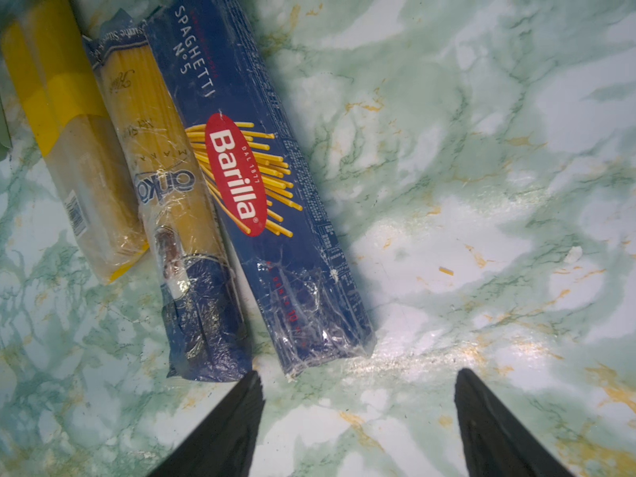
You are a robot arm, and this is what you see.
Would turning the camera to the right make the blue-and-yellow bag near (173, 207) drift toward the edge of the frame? yes
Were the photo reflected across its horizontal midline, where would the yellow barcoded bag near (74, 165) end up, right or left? left
